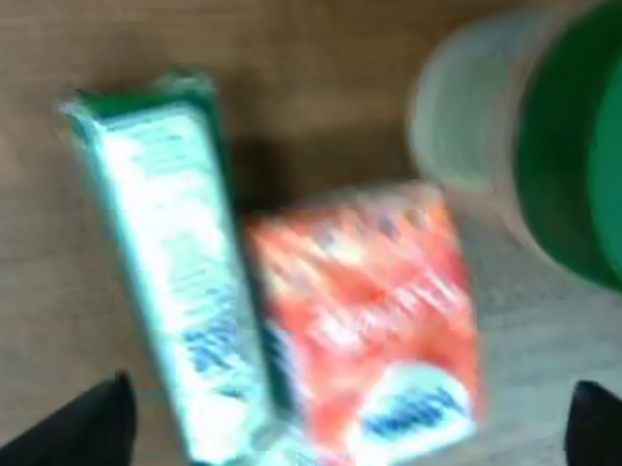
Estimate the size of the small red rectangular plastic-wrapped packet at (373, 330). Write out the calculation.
Physical span ≈ 7.1 cm
Endpoints: (345, 201), (403, 461)
Apparent span = √((403 - 345)² + (461 - 201)²) = 266 px
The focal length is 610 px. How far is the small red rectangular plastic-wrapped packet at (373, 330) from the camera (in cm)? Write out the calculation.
Depth = focal length · physical span / apparent span = 610 · 7.1 / 266 = 16.3 cm
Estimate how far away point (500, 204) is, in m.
0.140
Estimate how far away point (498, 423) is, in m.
0.214
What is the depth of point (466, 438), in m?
0.211
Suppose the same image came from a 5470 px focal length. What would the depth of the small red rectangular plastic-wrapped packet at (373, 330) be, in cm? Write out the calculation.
Depth = focal length · physical span / apparent span = 5470 · 7.1 / 266 = 146.0 cm
